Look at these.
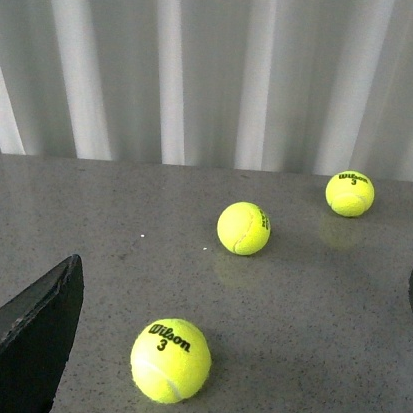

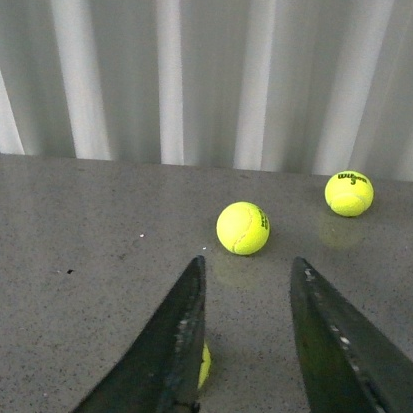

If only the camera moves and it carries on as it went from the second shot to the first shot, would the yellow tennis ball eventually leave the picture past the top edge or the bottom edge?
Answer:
the bottom edge
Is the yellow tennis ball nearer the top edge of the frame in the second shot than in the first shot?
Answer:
yes
